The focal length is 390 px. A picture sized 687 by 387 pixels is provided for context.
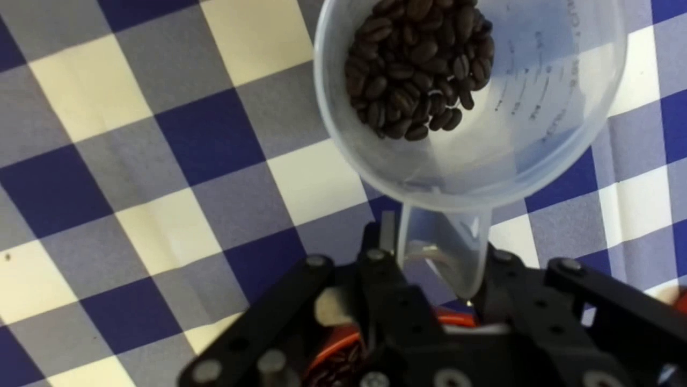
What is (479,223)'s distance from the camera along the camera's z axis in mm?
136

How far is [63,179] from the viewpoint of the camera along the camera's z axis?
0.20m

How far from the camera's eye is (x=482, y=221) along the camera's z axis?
13.6cm

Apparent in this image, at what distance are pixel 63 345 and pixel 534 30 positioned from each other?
11.34 inches

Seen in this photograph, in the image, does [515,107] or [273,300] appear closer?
[273,300]

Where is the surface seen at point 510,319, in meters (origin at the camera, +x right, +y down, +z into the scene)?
(0.044, 0.033, 0.104)

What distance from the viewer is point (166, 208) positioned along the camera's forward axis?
20.6cm

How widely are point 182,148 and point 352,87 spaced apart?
9.0 cm

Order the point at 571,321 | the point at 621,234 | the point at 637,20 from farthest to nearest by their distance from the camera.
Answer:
the point at 621,234 > the point at 637,20 > the point at 571,321

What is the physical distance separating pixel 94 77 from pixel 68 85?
0.01m

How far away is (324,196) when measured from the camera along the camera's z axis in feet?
0.70

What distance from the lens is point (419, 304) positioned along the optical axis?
3.84 inches

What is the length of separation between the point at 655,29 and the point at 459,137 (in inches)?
4.82

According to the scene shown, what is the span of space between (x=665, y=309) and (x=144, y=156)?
0.21 m

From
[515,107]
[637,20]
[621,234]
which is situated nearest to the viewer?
[515,107]

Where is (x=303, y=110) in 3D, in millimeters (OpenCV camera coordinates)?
(-20, -42, 201)

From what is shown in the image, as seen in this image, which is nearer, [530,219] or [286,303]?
[286,303]

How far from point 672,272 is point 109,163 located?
1.119 ft

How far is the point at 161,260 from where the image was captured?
0.21 m

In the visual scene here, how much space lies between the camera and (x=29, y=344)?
0.22 meters

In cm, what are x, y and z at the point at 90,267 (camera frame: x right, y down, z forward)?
(-13.4, 4.0, 21.0)

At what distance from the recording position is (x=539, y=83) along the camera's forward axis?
167mm

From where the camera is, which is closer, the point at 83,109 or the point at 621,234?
the point at 83,109
